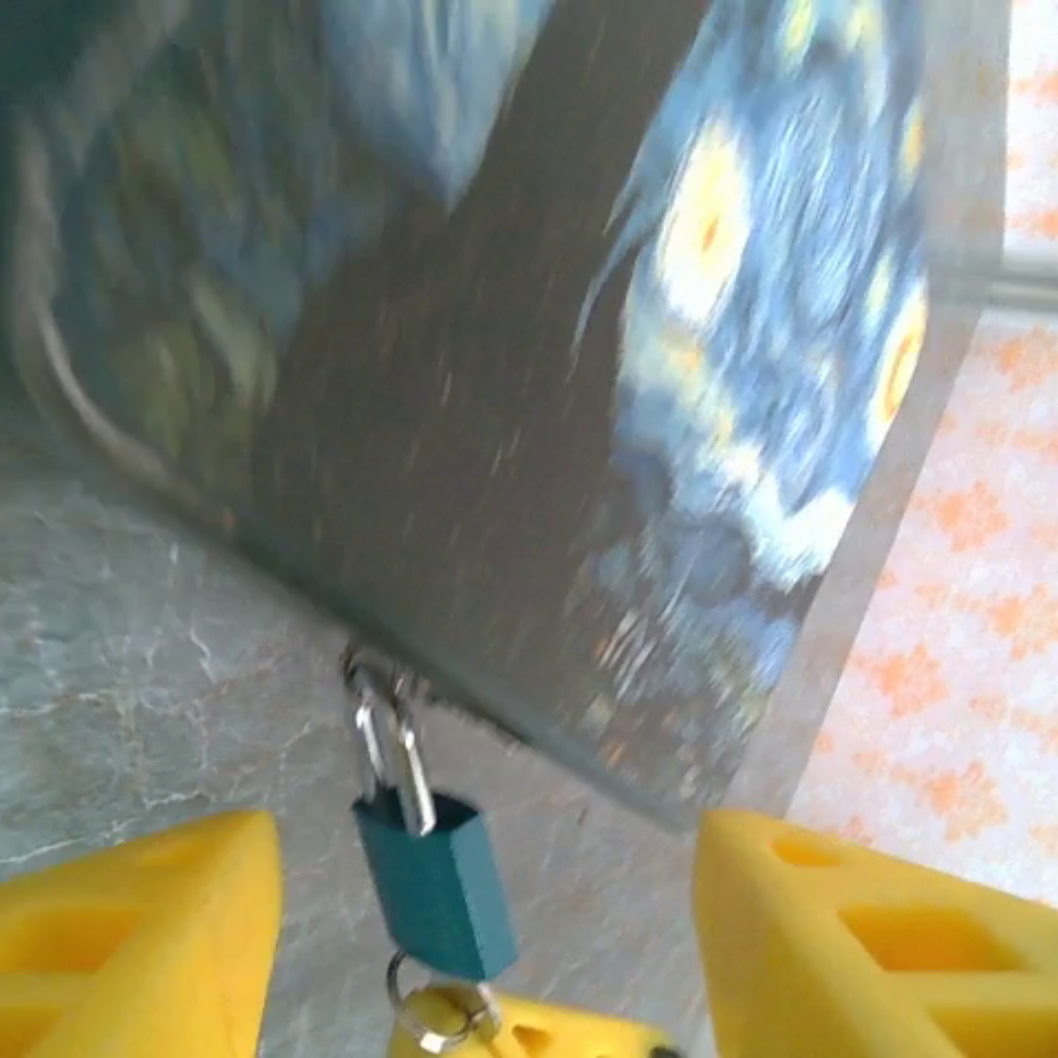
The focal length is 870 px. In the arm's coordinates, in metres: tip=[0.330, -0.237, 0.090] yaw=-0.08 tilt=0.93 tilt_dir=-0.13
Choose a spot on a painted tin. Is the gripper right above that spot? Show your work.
Painted tin: at (508, 375)
Where the gripper would land: (89, 615)
Offset right in the image ≈ 0.021 m
Offset up in the image ≈ 0.046 m
Image right, in the arm's axes = (cos(yaw), sin(yaw)) = (cos(-0.08), sin(-0.08)) = (0.997, -0.080)
Image up, in the arm's axes = (-sin(yaw), cos(yaw)) = (0.080, 0.997)
Move = offset right × image right + offset up × image up = 0.021 × (0.997, -0.080) + 0.046 × (0.080, 0.997) = (0.025, 0.044) m
New position = tip + move = (0.330, -0.237) + (0.025, 0.044) = (0.355, -0.193) m
Length of the move = √(0.025² + 0.044²) = 0.051 m
Lined up (within 0.02 m)? 0.051 ≥ 0.02, so no
